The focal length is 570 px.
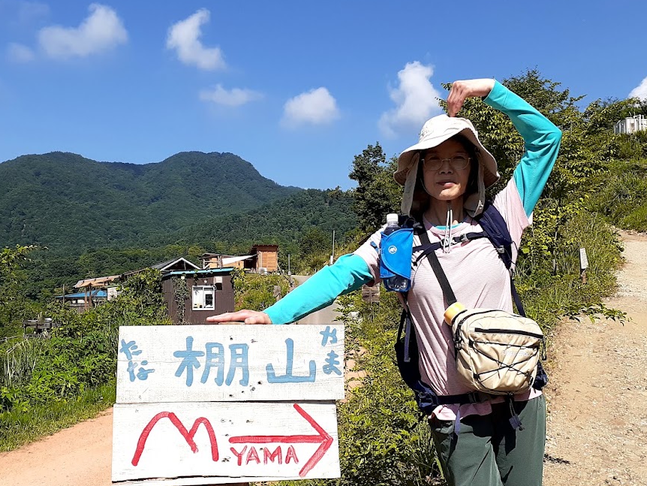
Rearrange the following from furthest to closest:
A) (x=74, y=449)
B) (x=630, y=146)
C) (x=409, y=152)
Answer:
1. (x=630, y=146)
2. (x=74, y=449)
3. (x=409, y=152)

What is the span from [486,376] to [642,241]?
1587 cm

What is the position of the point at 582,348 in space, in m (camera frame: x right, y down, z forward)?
(2.76, 1.14, 6.28)

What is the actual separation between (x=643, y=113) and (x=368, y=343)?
115 ft

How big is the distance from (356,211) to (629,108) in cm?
1540

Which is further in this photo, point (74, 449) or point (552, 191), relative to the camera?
point (552, 191)

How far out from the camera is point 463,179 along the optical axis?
5.85 feet

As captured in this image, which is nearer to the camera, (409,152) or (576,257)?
(409,152)

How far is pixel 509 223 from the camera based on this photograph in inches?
69.4

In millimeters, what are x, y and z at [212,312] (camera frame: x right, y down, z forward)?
(-4178, 2608, 21234)

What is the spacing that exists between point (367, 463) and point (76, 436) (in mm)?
4009

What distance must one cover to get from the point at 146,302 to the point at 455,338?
12741mm

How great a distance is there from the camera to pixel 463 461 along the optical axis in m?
1.61

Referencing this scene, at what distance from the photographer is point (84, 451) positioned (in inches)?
206

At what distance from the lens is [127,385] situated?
4.68 feet

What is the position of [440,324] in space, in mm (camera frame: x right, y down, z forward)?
(330, 234, 1647)

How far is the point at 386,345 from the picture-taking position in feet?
11.5

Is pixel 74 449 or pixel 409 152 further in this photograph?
pixel 74 449

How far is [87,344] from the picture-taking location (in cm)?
832

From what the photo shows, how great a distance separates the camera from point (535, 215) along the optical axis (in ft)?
17.3

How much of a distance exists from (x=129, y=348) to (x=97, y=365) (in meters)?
6.97

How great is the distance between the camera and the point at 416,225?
1.75 metres

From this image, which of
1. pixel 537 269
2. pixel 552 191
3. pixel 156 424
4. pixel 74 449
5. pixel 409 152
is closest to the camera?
pixel 156 424
